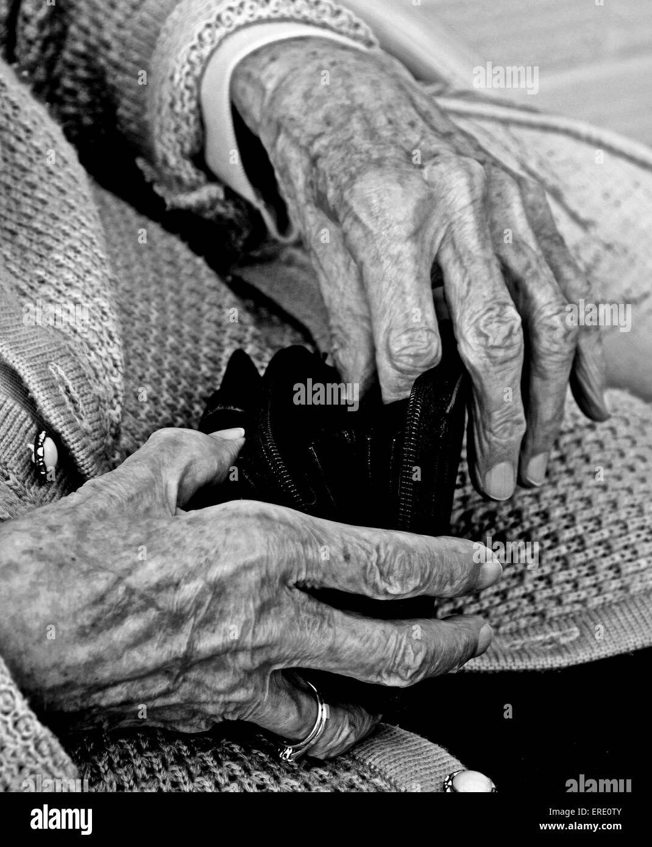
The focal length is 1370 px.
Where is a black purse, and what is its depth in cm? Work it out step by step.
Location: (345, 456)
Edge pixels: (234, 355), (440, 534)
Size in the image = √((440 - 234)² + (534 - 355)²) = 273 px
True size ≈ 7.5 cm
Distance = focal length × true size / size in the image = 1370 × 7.5 / 273 = 37.6 cm
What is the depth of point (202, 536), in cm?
33.9
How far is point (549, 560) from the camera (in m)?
0.429
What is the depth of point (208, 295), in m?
0.463
